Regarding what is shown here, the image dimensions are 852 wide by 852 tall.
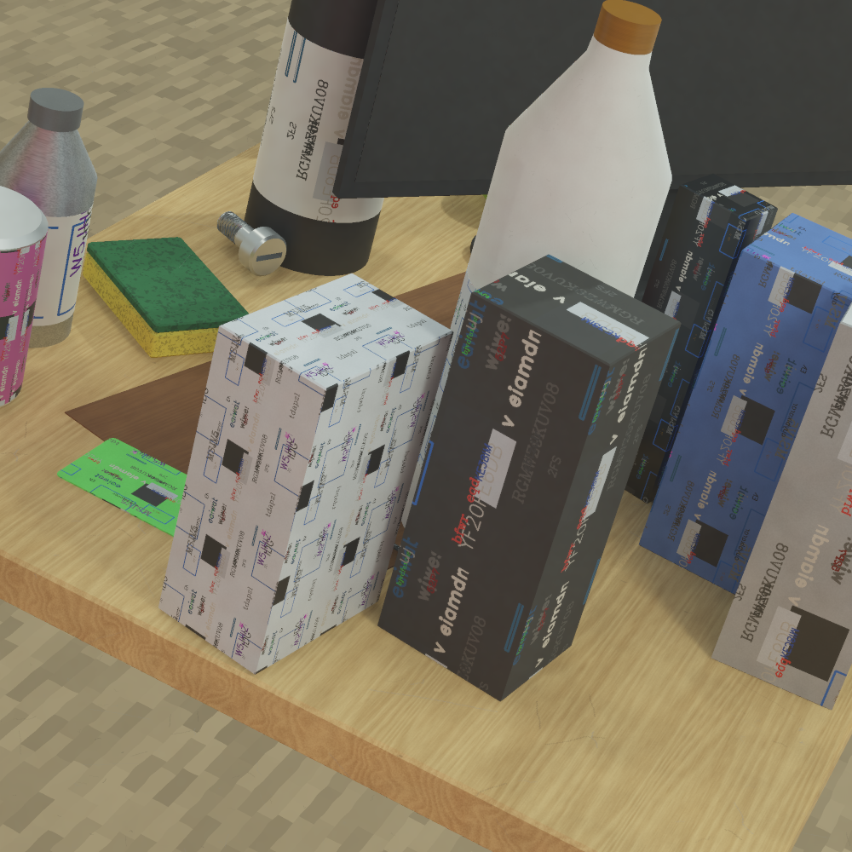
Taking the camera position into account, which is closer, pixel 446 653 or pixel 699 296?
pixel 446 653

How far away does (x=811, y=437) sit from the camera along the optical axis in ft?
3.550

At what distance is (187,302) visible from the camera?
130.0cm

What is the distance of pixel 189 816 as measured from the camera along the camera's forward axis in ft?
7.704

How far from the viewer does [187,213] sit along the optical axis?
145.7 centimetres

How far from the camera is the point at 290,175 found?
1.393m

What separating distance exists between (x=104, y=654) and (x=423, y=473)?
1.555m

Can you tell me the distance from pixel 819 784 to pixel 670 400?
257 mm

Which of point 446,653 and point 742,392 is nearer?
point 446,653

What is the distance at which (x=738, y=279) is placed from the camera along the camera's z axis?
114.6 cm

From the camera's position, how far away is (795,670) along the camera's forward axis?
114.0 cm

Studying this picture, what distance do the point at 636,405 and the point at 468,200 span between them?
57.0 cm

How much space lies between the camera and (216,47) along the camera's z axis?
4213 millimetres

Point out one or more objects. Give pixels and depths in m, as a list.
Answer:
- sponge (161, 294): 1.302 m
- bolt (254, 244): 1.388 m

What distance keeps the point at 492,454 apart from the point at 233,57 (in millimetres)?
3264

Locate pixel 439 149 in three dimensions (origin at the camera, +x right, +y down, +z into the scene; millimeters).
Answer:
(8, -172, 1342)

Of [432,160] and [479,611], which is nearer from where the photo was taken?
[479,611]

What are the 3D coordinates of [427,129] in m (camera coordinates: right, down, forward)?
(0.001, -0.183, 1.328)
